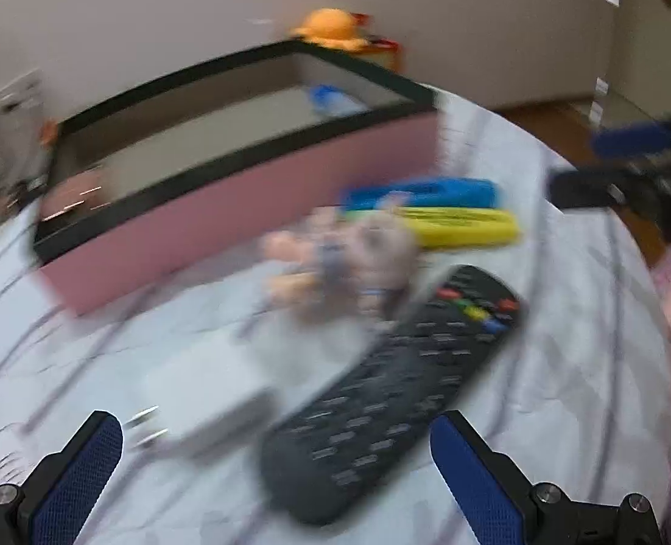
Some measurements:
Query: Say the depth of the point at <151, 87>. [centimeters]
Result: The depth is 32.4 cm.
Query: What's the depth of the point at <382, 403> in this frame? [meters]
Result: I'd say 0.140 m.
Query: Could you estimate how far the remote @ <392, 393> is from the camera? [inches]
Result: Around 5.6 in.
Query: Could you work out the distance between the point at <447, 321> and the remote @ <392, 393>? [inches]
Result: Roughly 1.7 in.
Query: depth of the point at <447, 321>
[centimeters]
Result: 16.5 cm or so.
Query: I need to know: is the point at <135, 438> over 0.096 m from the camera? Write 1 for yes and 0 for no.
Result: 1
